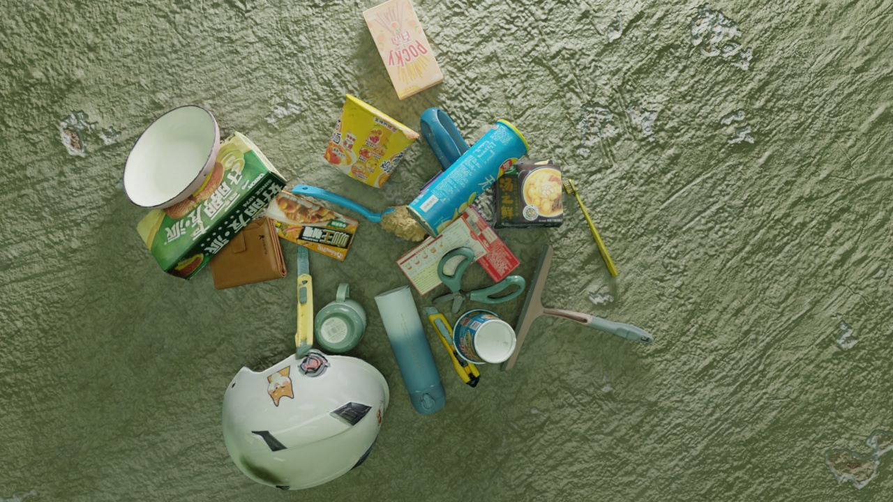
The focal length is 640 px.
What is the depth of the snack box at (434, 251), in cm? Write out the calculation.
Edge pixels: (408, 280), (486, 223)
True span parallel to the image plane ~ 16.3 cm
Span in pixels = sqrt((486 - 408)**2 + (280 - 223)**2) = 97 px
Distance = focal length * true span / span in pixels = 640 * 16.3 / 97 = 107.5 cm
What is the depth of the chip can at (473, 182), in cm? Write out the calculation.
Edge pixels: (419, 223), (518, 131)
True span parallel to the image plane ~ 21.7 cm
Span in pixels = sqrt((518 - 419)**2 + (223 - 131)**2) = 135 px
Distance = focal length * true span / span in pixels = 640 * 21.7 / 135 = 102.9 cm
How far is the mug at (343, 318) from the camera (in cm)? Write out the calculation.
Edge pixels: (340, 283), (340, 353)
True span parallel to the image plane ~ 11.8 cm
Span in pixels = 353 - 283 = 70 px
Distance = focal length * true span / span in pixels = 640 * 11.8 / 70 = 107.9 cm
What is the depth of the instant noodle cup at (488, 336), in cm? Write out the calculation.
Edge pixels: (452, 336), (516, 336)
True span parallel to the image plane ~ 10.7 cm
Span in pixels = 516 - 452 = 64 px
Distance = focal length * true span / span in pixels = 640 * 10.7 / 64 = 107.0 cm
